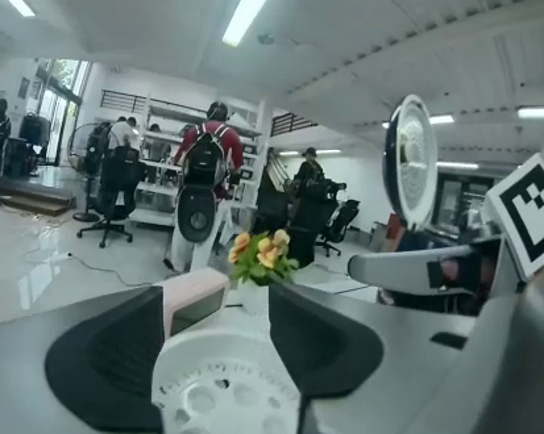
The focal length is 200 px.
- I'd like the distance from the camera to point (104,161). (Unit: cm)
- about 149.0 cm
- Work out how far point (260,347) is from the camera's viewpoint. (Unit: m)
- about 0.251 m
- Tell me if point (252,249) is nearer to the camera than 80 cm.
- yes
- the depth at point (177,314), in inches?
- about 9.0 in
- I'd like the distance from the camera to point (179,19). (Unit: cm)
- about 152.5 cm
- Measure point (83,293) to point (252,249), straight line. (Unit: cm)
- about 153.7 cm
